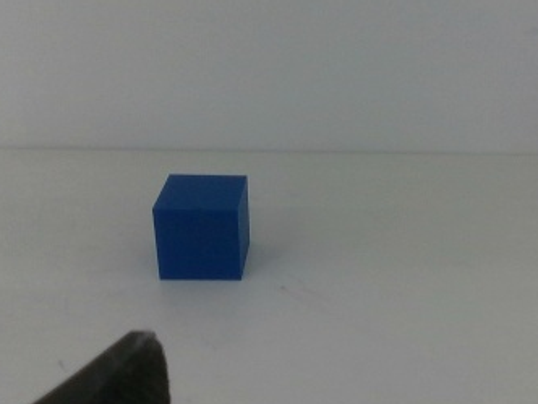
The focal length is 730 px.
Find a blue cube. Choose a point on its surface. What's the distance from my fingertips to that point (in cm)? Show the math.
Where the fingertips would meet: at (396, 378), depth ≈ 11.9 cm
Blue cube: at (201, 216), depth ≈ 44.2 cm
Forward = object depth − fingertip depth = 44.2 − 11.9 = 32.3 cm
Right of the fingertips ≈ -9.9 cm
Down from the fingertips ≈ -1.2 cm
Distance = √(forward² + right² + down²) = √(32.3² + (-9.9)² + (-1.2)²) = 33.8 cm
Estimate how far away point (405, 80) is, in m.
0.65
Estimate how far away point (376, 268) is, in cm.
48.6
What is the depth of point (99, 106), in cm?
64.7
